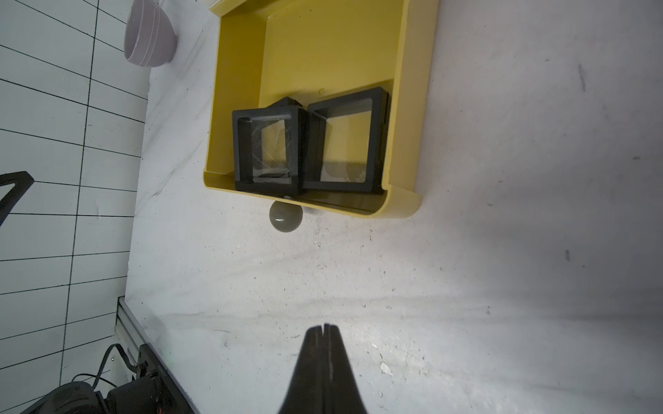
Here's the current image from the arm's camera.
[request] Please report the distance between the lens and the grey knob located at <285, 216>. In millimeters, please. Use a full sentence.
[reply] From the viewpoint of this photo, the grey knob located at <285, 216> is 190 millimeters away.
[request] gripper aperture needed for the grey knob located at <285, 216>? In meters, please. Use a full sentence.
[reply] Side to side, the width of the grey knob located at <285, 216> is about 0.028 meters.
